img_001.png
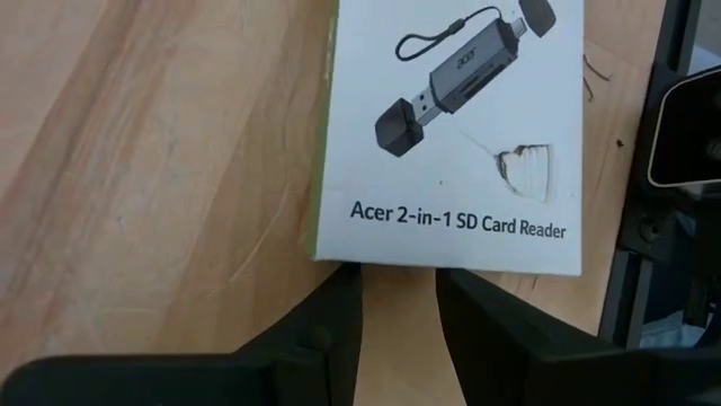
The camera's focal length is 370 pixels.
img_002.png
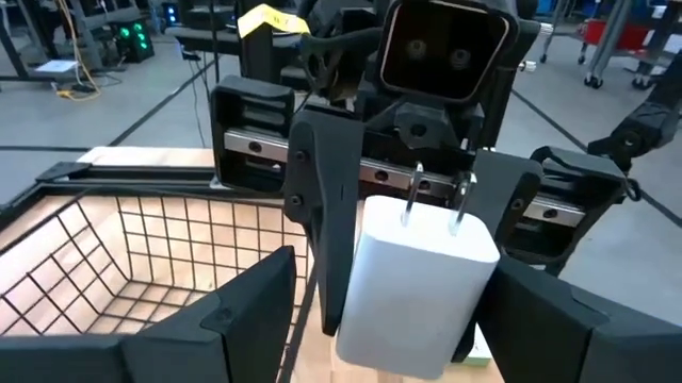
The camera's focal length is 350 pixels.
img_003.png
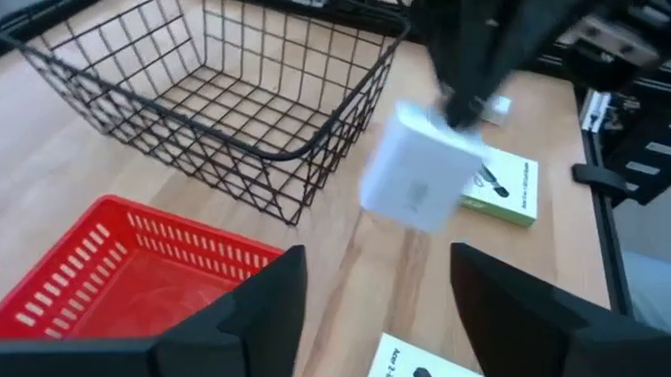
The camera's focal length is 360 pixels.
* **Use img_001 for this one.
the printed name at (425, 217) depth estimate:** 10 centimeters
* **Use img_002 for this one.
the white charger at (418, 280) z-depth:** 9 centimeters
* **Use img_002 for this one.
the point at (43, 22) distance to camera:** 368 centimeters
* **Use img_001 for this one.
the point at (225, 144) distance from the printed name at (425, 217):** 7 centimeters
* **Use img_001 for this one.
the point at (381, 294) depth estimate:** 12 centimeters
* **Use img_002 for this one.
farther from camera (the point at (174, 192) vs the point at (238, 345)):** The point at (174, 192)
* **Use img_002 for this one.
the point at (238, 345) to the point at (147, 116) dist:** 346 centimeters
